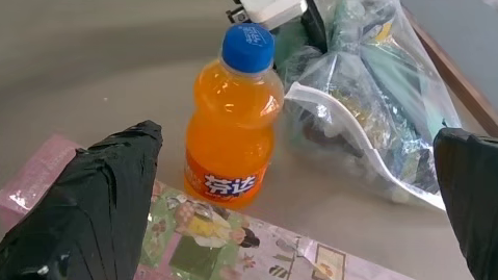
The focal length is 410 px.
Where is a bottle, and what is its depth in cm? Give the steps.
Pixel: (239, 93)
Edge pixels: (196, 106), (272, 122)
Apparent span = √((272 − 196)² + (122 − 106)²) = 78 px
Physical span ≈ 4.8 cm
Distance from the camera = focal length × physical span / apparent span = 410 × 4.8 / 78 = 25.2 cm
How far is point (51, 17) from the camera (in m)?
0.43
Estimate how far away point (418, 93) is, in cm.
35.0
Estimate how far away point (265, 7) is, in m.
0.29
